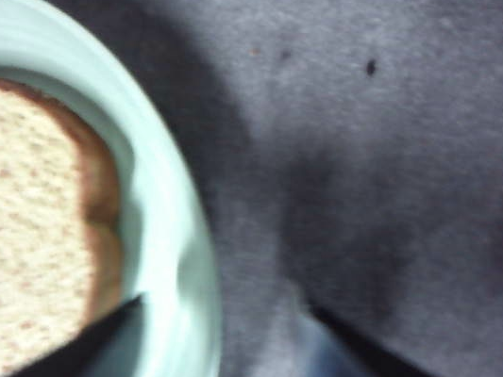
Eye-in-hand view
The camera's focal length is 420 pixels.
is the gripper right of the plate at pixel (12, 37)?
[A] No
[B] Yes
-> B
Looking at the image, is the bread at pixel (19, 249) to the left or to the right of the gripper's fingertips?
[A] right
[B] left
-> B
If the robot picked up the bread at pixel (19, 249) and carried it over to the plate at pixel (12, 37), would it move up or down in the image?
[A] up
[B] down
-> A
